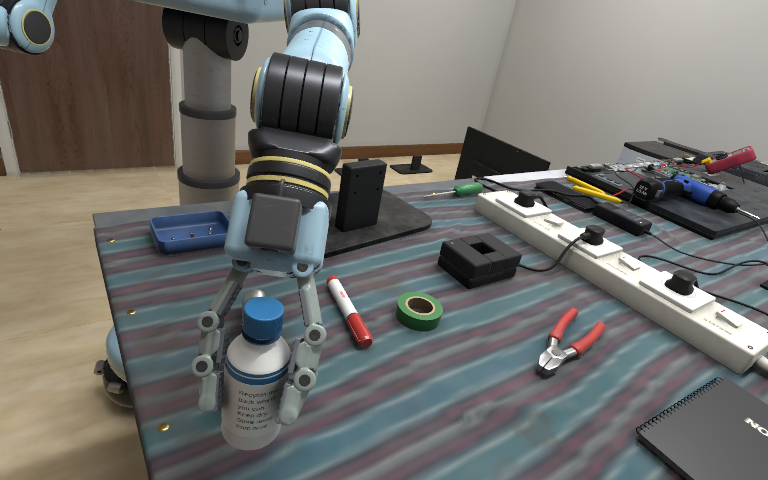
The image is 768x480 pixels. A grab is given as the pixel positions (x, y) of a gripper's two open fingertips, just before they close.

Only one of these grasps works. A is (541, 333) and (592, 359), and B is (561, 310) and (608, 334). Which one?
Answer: A

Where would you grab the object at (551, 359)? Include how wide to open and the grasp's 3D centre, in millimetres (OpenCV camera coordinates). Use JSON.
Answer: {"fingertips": [[541, 331], [592, 359]], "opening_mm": 71, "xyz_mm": [247, 143, 614]}

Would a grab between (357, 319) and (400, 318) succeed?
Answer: No

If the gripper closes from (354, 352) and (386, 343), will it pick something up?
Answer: No

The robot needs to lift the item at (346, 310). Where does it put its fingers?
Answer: [[322, 311], [367, 311]]

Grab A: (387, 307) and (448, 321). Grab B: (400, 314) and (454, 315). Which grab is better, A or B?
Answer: A

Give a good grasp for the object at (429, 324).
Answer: [[388, 306], [447, 322]]

